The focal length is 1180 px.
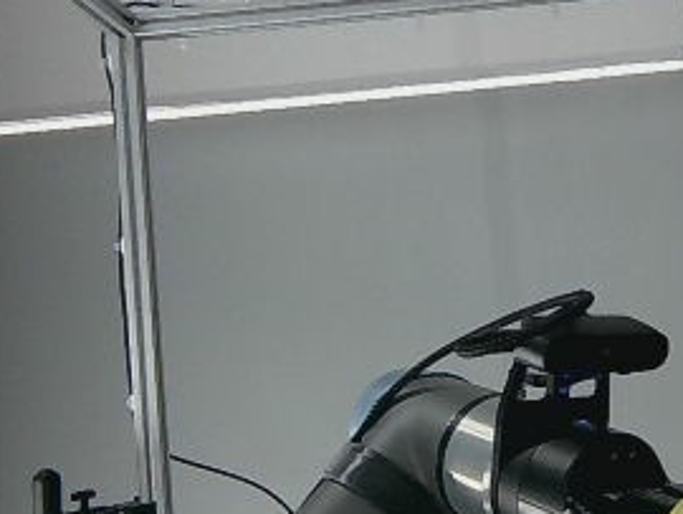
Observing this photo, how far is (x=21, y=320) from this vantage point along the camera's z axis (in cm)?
281.1

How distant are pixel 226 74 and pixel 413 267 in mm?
632

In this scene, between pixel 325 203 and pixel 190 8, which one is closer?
pixel 190 8

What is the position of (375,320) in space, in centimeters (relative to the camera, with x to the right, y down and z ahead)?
(7.8, 14.5, 270.7)

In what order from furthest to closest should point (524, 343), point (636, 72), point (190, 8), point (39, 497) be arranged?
point (636, 72) → point (190, 8) → point (39, 497) → point (524, 343)

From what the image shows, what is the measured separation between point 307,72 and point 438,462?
2.214 m

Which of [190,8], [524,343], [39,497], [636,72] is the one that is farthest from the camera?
[636,72]

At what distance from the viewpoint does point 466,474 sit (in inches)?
24.67

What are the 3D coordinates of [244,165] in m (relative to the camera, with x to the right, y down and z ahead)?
(-0.222, -0.211, 2.805)

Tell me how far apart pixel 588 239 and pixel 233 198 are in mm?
826

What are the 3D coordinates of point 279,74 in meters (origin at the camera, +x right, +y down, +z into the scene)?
(-0.141, -0.424, 2.803)

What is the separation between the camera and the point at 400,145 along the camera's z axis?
2.738 metres

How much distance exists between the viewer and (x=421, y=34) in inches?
108.24

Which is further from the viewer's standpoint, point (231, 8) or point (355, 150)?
point (355, 150)

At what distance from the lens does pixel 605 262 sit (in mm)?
2623

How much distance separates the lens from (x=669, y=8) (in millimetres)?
2645

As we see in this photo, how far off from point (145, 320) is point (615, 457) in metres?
0.949

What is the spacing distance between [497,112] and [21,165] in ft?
3.609

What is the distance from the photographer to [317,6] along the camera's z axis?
1.474 m

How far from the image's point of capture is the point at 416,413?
666 mm

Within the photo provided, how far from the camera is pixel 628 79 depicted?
2.653m

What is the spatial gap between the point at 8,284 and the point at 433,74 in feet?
3.555

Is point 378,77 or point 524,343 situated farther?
point 378,77
